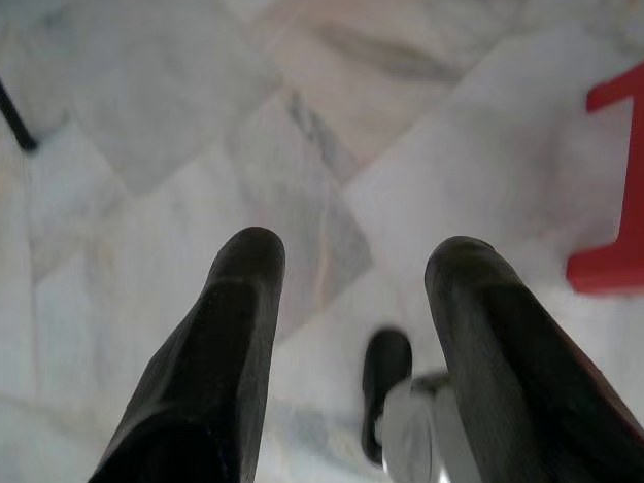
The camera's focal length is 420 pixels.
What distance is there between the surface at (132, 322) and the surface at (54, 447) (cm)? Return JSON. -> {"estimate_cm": 22.0}
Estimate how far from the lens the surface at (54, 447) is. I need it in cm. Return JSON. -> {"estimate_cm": 65.0}
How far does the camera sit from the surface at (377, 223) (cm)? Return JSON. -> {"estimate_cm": 67.0}
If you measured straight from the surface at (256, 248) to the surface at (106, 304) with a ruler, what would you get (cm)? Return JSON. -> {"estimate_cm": 67.5}
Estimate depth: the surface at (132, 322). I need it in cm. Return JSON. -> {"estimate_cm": 67.0}
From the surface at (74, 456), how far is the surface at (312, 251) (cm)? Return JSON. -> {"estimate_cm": 48.2}
